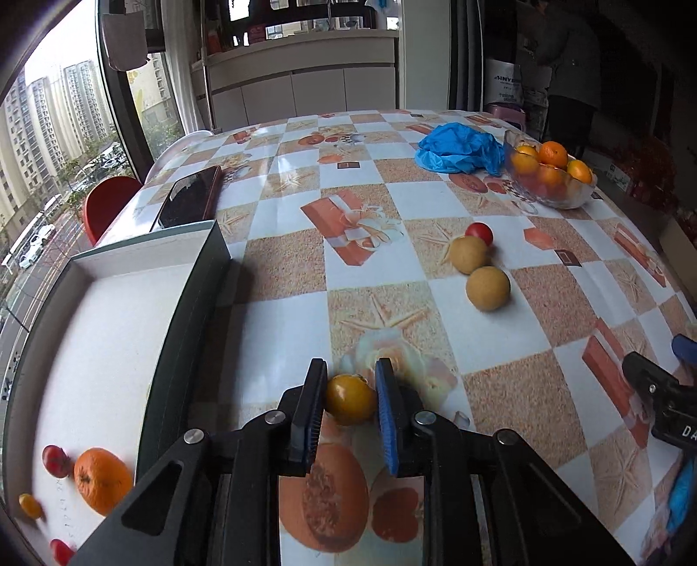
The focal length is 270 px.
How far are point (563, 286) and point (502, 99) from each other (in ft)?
5.603

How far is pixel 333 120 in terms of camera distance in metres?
0.442

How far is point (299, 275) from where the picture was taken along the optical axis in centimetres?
17.5

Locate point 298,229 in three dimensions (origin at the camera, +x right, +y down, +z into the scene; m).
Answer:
(-0.042, -0.055, 0.208)

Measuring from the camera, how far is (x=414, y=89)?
3.625 feet

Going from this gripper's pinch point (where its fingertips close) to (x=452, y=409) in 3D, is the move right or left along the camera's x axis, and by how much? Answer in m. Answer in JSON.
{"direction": "right", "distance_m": 0.049}

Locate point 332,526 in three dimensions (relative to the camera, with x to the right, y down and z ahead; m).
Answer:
(-0.008, 0.097, 0.083)

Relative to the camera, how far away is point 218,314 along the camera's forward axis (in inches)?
6.23

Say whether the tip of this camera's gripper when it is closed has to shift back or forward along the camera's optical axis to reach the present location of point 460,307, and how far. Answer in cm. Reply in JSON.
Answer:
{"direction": "forward", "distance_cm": 2.1}

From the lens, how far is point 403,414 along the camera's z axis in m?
0.081

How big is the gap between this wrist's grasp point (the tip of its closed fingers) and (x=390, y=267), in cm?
7.5

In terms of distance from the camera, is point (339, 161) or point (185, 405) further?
point (339, 161)

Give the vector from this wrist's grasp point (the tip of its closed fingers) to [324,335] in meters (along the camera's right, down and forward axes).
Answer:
(-0.014, -0.014, 0.015)

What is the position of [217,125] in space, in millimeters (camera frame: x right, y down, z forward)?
(-779, -1000, 1179)

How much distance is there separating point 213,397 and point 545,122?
261.7 centimetres

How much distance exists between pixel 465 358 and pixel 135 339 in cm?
21.2

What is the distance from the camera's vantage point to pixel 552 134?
4.877 ft

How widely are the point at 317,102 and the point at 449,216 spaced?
1.471 meters

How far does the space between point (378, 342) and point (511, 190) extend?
0.244m

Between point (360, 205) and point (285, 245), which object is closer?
point (285, 245)

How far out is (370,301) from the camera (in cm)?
15.8

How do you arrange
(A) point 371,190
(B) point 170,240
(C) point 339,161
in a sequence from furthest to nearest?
(C) point 339,161
(A) point 371,190
(B) point 170,240

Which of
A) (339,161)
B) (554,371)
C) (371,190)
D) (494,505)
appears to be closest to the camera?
(494,505)

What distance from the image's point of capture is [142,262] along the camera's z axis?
0.603 ft

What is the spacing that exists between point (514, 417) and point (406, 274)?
0.109 metres

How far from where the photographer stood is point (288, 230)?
0.208 meters
